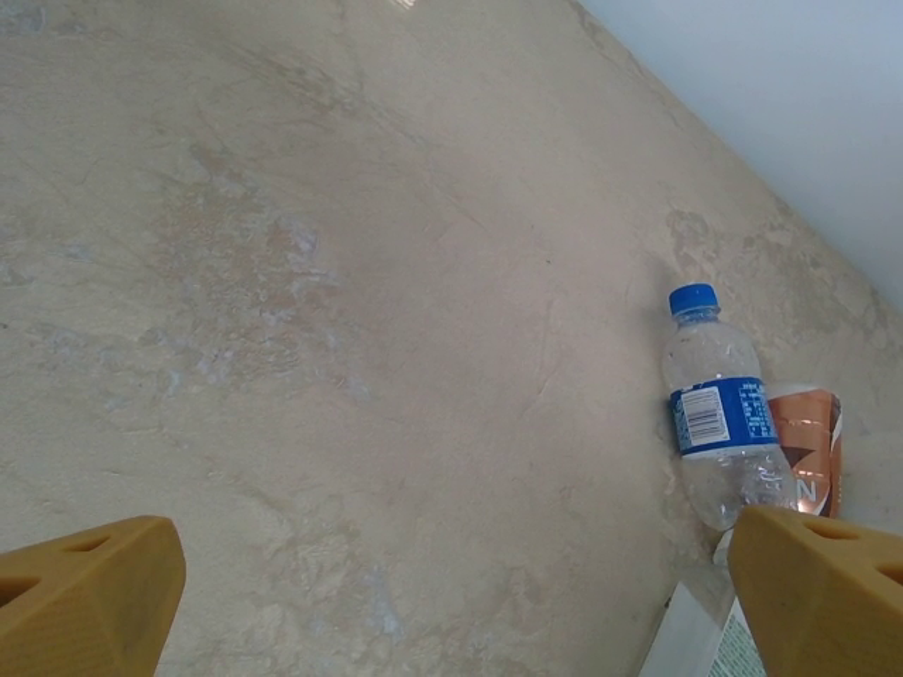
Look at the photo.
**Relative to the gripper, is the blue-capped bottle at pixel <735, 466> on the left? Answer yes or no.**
no

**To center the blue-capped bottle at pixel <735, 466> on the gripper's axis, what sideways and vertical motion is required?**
right: 168 millimeters, down: 138 millimeters

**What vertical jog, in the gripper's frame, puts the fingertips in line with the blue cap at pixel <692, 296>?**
down: 68 millimeters

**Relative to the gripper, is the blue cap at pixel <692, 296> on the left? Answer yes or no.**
no

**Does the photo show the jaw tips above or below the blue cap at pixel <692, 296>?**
below

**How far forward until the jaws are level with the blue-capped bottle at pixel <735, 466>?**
187 millimeters

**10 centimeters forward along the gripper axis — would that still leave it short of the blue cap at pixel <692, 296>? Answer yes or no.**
yes

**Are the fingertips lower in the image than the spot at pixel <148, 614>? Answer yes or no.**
no

